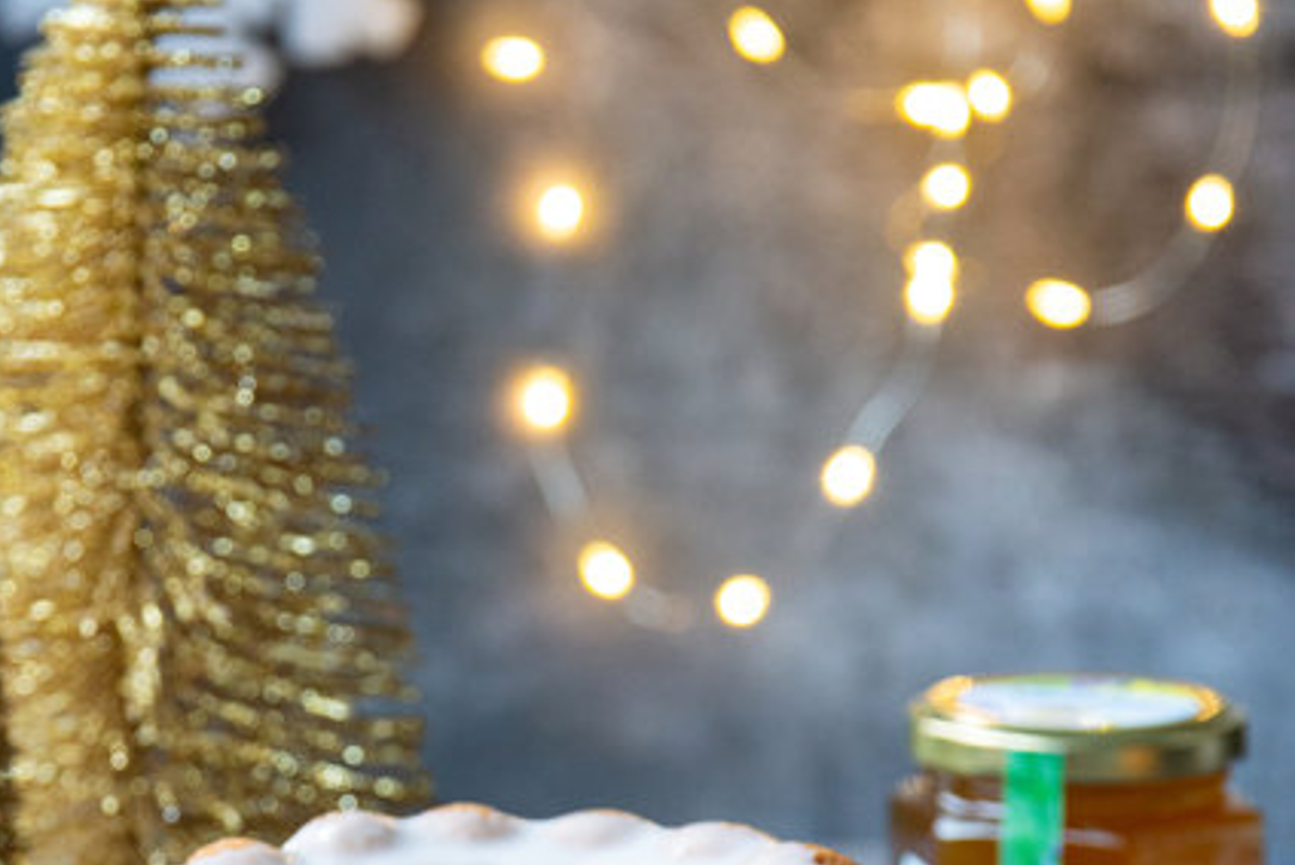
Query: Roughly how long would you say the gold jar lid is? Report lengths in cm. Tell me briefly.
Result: 6.9 centimeters.
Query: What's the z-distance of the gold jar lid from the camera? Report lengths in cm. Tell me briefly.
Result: Close to 91.9 centimeters.
